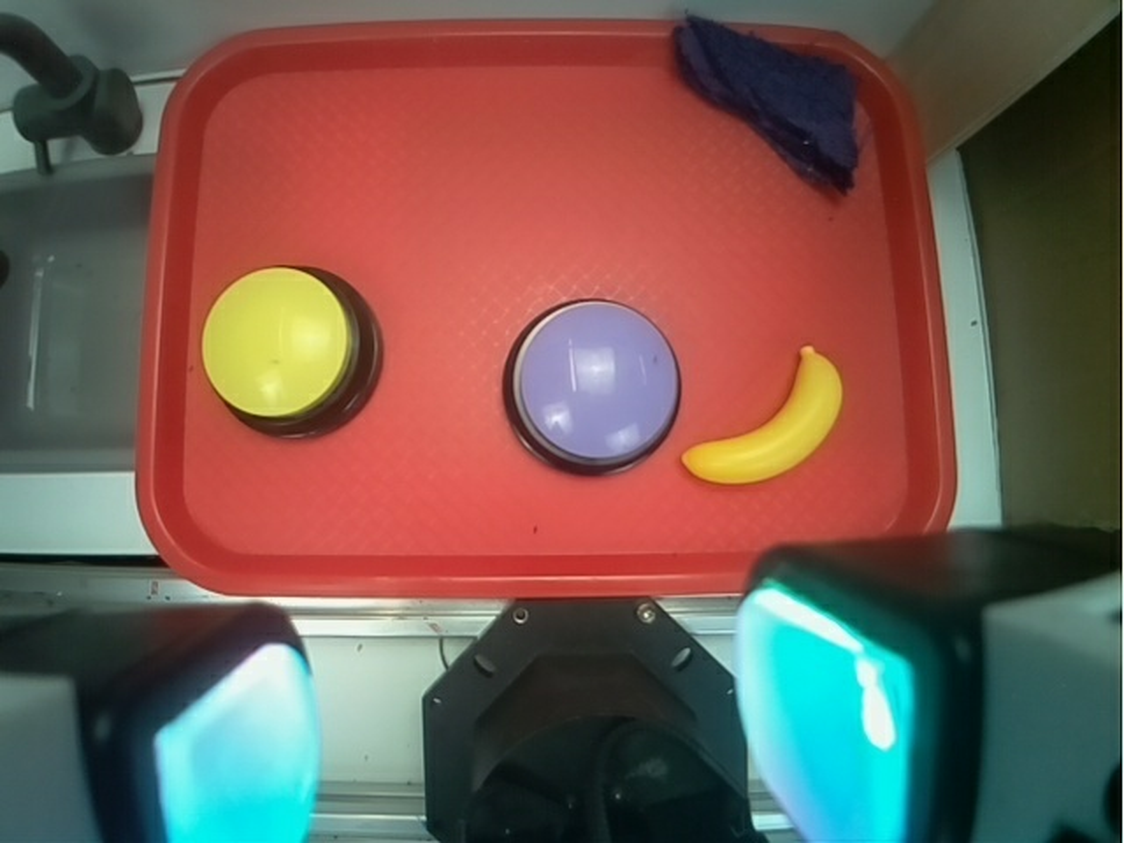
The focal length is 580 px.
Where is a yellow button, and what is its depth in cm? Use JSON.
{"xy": [278, 329], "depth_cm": 26.1}
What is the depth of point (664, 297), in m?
0.301
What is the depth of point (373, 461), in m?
0.292
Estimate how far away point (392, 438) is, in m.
0.293
